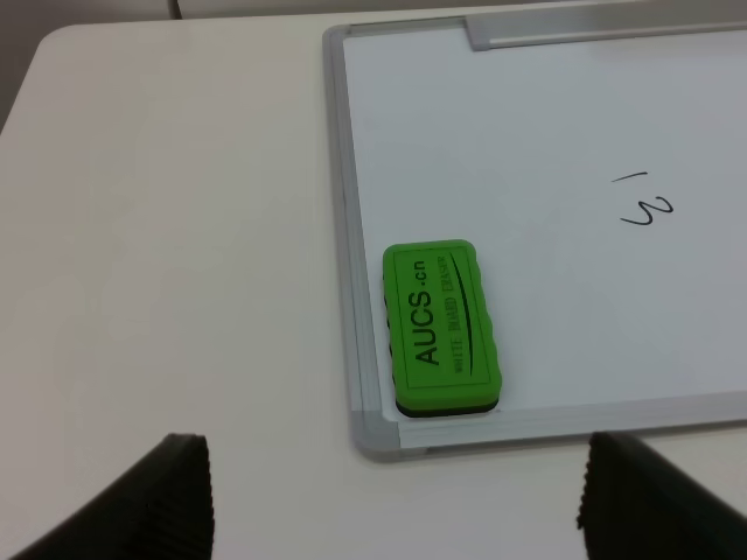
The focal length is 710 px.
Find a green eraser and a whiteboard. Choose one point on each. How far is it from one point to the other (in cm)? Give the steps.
Green eraser: at (445, 356), depth ~ 38.4 cm
Whiteboard: at (496, 151), depth ~ 51.0 cm
Offset in the image plane ~ 14.2 cm
Depth offset = 51.0 - 38.4 = 12.6 cm
Distance = sqrt(offset in the image plane**2 + depth offset**2) = sqrt(14.2**2 + 12.6**2) = 19.0 cm
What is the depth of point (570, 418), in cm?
38.7
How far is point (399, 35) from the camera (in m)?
0.599
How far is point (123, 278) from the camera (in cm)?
45.2
